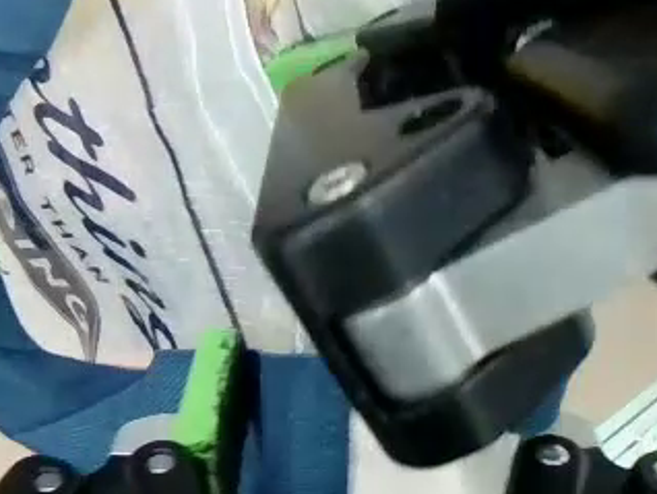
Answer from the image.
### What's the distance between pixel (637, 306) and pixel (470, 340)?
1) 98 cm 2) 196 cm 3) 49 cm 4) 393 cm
3

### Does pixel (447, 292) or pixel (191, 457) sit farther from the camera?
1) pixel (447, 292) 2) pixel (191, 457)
2

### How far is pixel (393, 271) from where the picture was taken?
6 cm

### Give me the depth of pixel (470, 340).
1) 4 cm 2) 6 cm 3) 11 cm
2

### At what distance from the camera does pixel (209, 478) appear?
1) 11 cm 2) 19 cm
1

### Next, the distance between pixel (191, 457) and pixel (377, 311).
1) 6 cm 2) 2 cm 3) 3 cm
1

